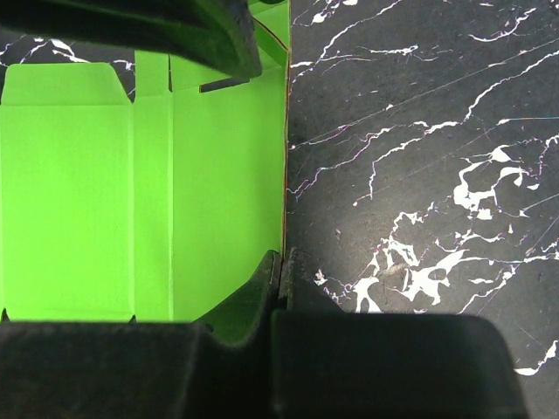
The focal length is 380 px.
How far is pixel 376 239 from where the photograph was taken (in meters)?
0.204

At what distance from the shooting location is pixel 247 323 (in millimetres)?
76

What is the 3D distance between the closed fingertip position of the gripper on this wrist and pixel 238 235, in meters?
0.063

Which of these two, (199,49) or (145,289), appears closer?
(199,49)

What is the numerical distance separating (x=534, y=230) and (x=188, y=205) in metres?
0.188

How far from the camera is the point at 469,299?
19.3 centimetres

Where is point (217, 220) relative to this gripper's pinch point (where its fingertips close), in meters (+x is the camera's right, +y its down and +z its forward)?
(-0.035, -0.013, 0.060)

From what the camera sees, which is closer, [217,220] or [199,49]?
[199,49]

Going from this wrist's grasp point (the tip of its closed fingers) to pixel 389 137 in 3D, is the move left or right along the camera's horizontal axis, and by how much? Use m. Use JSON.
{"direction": "right", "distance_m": 0.061}

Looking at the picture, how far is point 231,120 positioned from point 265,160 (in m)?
0.029

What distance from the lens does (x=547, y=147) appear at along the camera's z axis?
0.197 meters

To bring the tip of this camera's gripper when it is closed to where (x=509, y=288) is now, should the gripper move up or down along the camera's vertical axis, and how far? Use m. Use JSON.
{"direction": "down", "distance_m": 0.022}

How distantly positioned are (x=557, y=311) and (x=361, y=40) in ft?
0.600

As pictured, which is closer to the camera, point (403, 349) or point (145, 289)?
point (403, 349)

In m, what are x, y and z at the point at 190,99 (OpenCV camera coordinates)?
(-0.049, -0.061, 0.214)

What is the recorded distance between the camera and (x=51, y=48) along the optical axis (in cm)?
24.6

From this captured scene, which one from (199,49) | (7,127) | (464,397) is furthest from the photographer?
(7,127)

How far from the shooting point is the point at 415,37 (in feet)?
0.704

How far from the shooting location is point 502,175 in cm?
19.8

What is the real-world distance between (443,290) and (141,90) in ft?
0.656

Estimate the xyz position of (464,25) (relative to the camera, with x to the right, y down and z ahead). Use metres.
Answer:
(0.106, -0.106, 0.211)

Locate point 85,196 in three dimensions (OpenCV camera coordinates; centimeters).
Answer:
(-11.0, -0.7, 22.1)

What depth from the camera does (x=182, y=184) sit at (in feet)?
0.700

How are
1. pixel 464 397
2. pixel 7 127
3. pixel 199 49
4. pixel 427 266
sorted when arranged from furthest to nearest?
pixel 7 127 > pixel 427 266 > pixel 199 49 > pixel 464 397

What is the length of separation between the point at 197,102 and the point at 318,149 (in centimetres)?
7.2

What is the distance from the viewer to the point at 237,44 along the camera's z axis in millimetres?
114

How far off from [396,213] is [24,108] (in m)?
0.223
